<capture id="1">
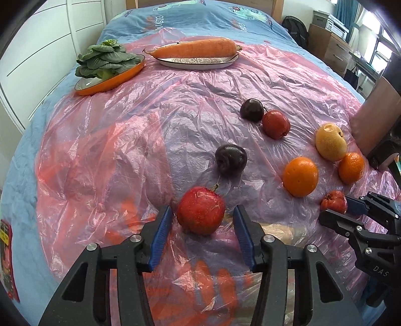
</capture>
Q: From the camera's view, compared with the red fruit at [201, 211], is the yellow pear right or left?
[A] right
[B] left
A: [A]
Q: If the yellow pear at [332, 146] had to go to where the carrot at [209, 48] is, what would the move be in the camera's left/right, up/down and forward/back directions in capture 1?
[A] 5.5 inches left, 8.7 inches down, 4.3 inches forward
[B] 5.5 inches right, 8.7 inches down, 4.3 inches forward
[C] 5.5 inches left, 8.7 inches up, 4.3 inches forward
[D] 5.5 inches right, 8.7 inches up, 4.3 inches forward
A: [C]
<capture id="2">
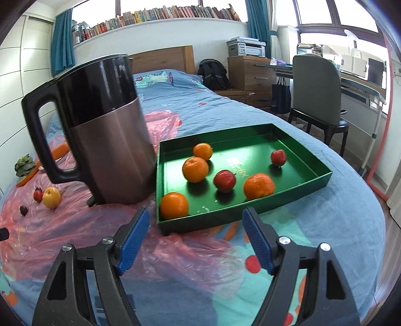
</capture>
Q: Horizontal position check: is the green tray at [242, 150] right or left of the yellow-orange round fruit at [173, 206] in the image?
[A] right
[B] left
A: [A]
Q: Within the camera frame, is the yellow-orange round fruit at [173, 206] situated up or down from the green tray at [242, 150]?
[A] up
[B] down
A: [B]
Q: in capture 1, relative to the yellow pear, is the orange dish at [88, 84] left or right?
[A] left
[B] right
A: [A]
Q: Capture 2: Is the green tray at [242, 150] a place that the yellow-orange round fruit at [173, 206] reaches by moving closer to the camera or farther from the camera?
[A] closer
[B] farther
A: [B]
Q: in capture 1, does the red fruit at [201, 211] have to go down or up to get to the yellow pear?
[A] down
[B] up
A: [B]
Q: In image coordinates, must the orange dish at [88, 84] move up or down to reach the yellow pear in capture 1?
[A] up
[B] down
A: [B]
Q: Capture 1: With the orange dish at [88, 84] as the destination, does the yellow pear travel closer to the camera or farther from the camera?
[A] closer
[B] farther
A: [B]
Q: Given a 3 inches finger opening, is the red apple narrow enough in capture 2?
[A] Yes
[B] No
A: [A]
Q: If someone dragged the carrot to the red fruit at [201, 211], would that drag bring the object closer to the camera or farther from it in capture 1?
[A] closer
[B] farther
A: [A]
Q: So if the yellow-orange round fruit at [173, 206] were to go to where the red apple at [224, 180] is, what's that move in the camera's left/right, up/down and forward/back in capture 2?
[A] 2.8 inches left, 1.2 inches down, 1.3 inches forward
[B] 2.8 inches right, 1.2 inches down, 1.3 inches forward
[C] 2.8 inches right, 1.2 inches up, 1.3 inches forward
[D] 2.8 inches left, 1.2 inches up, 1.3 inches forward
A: [C]
